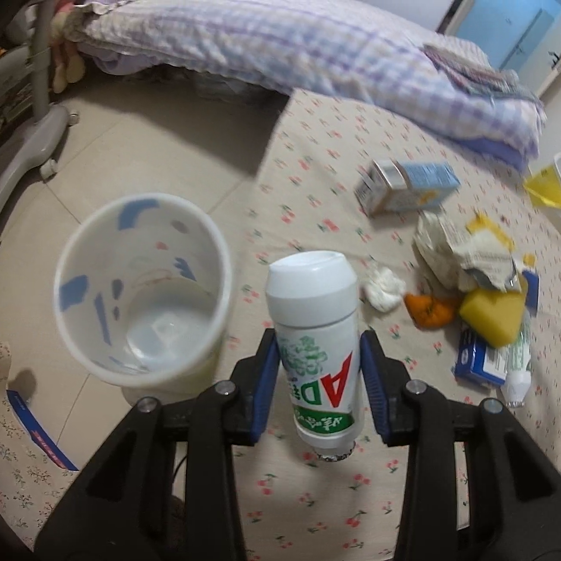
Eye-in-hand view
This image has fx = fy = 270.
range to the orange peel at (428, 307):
0.218 metres
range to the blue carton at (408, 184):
0.230 metres
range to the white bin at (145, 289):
0.341 metres
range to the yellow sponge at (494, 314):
0.190 metres
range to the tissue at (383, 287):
0.216 metres
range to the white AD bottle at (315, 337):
0.093 metres
